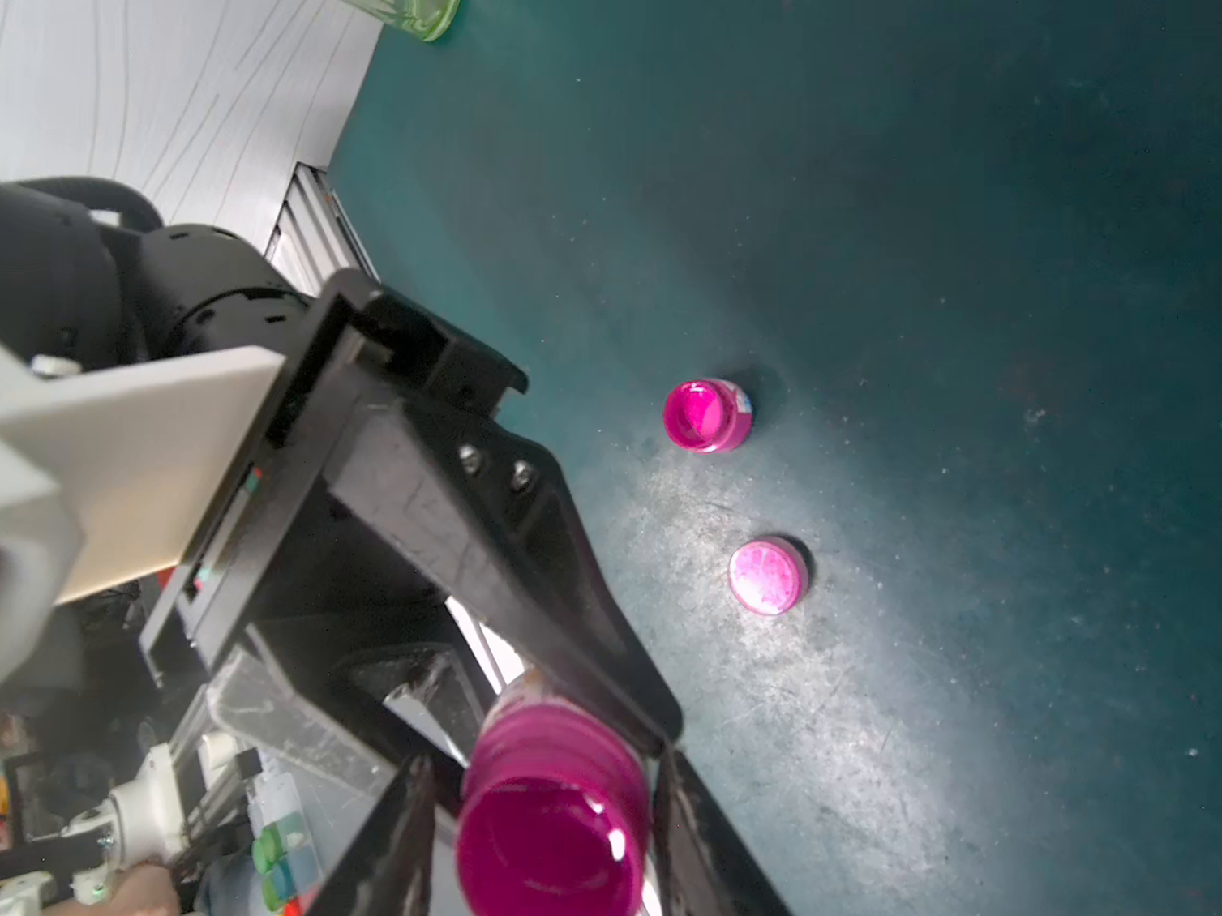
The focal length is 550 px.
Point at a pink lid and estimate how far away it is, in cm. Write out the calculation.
Location: (769, 575)
Endpoints: (734, 593), (803, 559)
Span in pixels = sqrt((803 - 734)^2 + (593 - 559)^2) = 77 px
Actual span: about 3.5 cm
Distance = focal length * actual span / span in pixels = 550 * 3.5 / 77 = 25.0 cm
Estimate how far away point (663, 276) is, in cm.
29.5
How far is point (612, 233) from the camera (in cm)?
31.6
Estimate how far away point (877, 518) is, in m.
0.23
